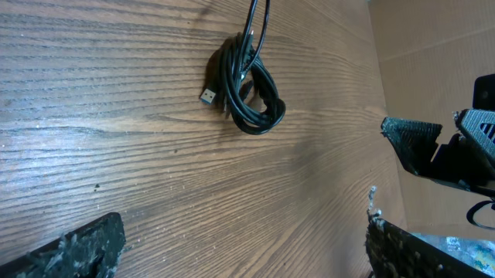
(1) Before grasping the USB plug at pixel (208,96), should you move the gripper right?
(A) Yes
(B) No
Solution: (B) No
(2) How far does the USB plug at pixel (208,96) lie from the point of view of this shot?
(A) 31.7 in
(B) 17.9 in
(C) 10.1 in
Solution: (C) 10.1 in
